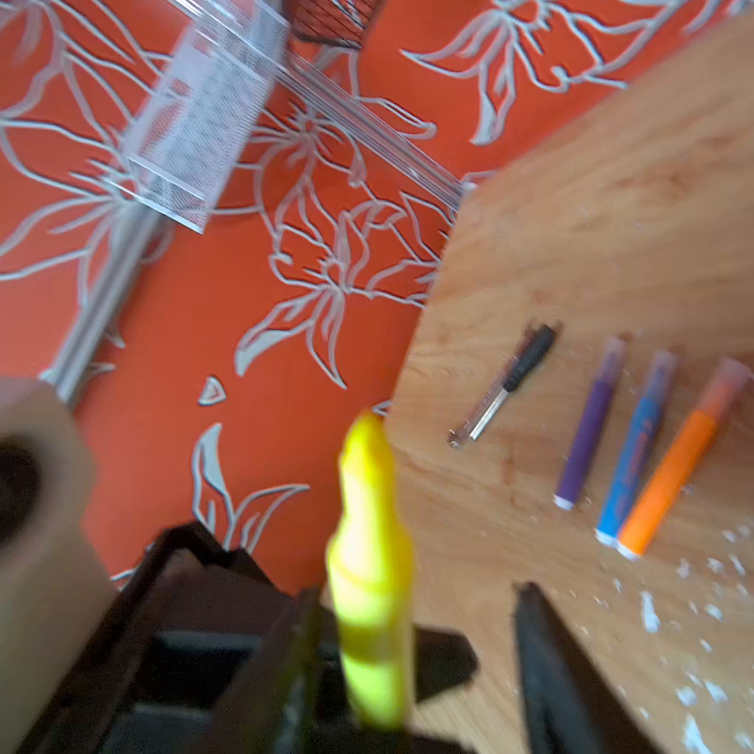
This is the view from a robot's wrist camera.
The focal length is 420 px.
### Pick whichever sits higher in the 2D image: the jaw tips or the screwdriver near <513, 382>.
The screwdriver near <513, 382> is higher in the 2D image.

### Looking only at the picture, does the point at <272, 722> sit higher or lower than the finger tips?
The point at <272, 722> is lower in the picture.

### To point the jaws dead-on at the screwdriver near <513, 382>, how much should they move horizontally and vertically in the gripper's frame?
Shift 101 millimeters right and 125 millimeters down.

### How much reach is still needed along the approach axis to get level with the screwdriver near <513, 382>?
The screwdriver near <513, 382>: 321 millimeters.

